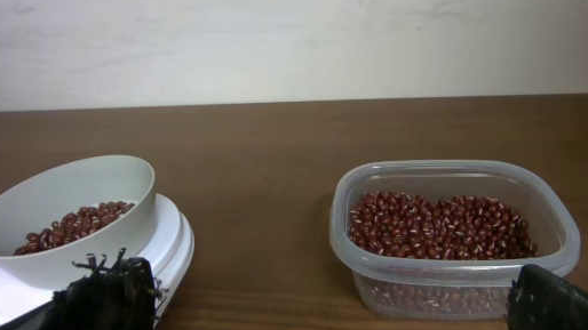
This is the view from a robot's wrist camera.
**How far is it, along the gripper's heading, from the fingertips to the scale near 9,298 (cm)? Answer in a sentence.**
The along-axis distance from the fingertips to the scale near 9,298 works out to 12 cm.

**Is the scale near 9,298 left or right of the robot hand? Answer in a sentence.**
The scale near 9,298 is positioned to the gripper's left.

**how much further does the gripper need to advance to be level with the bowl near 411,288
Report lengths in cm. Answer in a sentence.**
The approach-axis offset between the TCP and the bowl near 411,288 is 10 cm.

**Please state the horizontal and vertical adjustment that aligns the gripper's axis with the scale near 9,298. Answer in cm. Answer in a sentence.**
To line the gripper up with the scale near 9,298 in its own frame, it should move 23 cm to the left and 14 cm down.

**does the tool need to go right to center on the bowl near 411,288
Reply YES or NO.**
YES

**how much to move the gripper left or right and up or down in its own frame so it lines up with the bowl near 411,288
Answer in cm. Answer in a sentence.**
To center the bowl near 411,288 on the tool axis, the gripper moves 5 cm to the right and 11 cm down.

